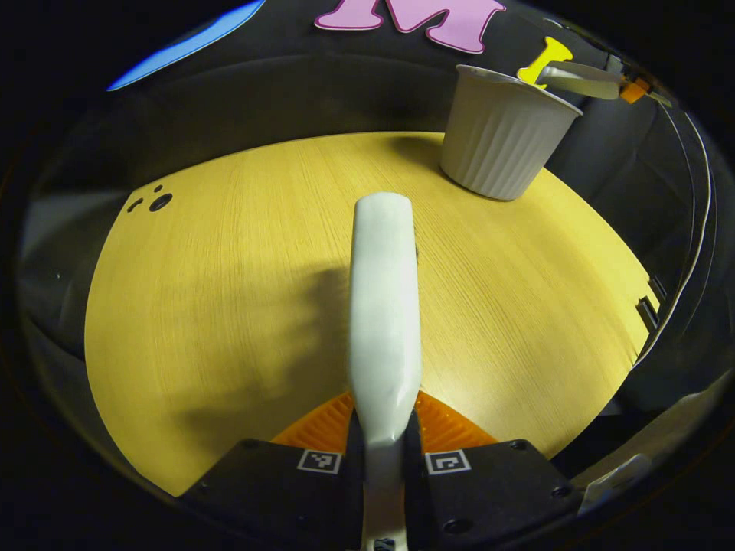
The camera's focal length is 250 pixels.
* **pixel (x=454, y=272) depth (from camera):** 237 millimetres
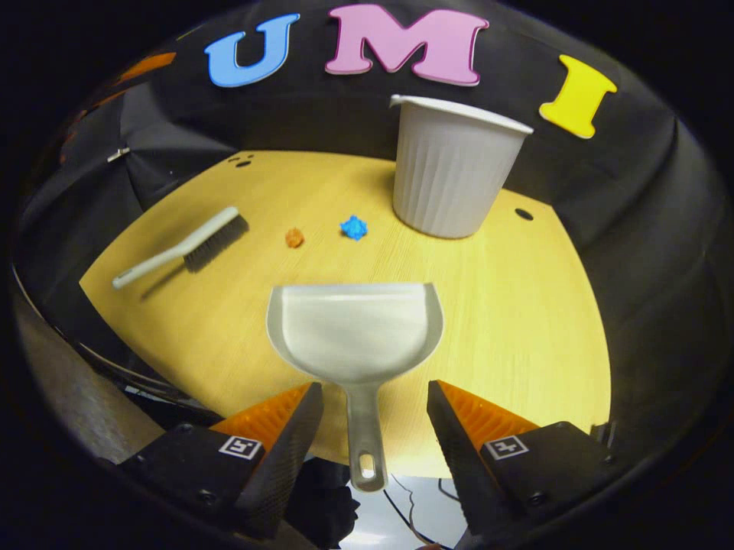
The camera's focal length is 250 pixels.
* **pixel (x=375, y=218) depth (from camera):** 481 millimetres
